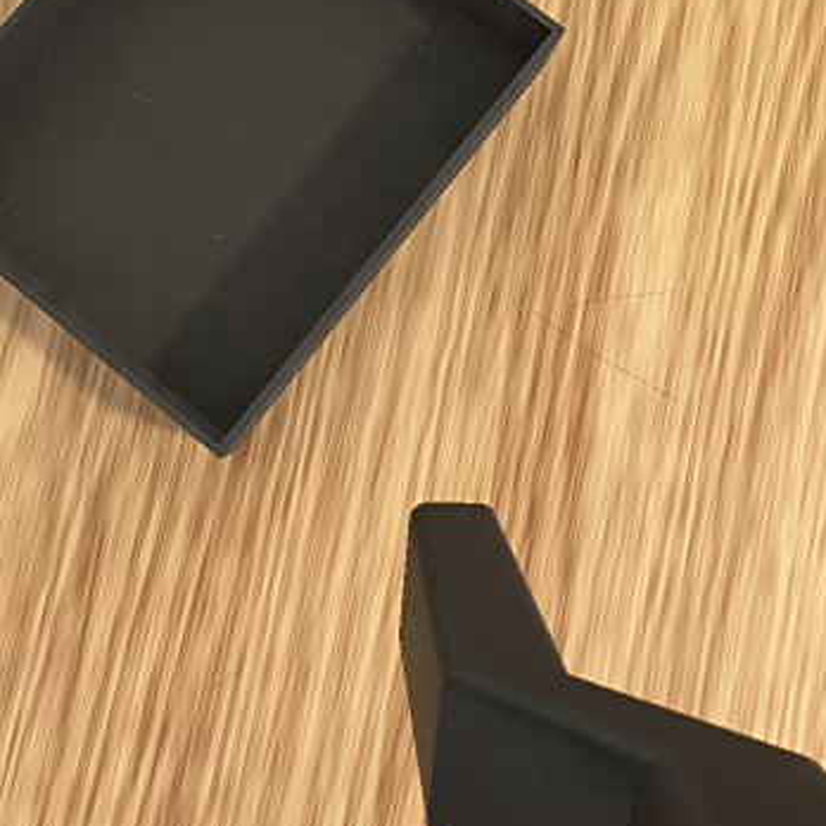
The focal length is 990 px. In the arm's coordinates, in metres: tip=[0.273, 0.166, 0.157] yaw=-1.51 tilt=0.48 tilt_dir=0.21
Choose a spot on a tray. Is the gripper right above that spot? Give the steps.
Tray: pixel (221, 112)
Where the gripper would land: (244, 480)
Gap right in the picture ≈ -0.009 m
Gap up in the picture ≈ 0.089 m
Picture right, in the arm's axes = (cos(yaw), sin(yaw)) = (cos(-1.51), sin(-1.51)) = (0.061, -0.998)
Picture up, in the arm's axes = (-sin(yaw), cos(yaw)) = (0.998, 0.061)
Move = gap right · picture right + gap up · picture up = -0.009 · (0.061, -0.998) + 0.089 · (0.998, 0.061) = (0.088, 0.014) m
Goal = tip + move = (0.273, 0.166) + (0.088, 0.014) = (0.361, 0.180) m
Distance to move = √(0.088² + 0.014²) = 0.089 m
Lined up (within 0.02 m)? 0.089 ≥ 0.02, so no
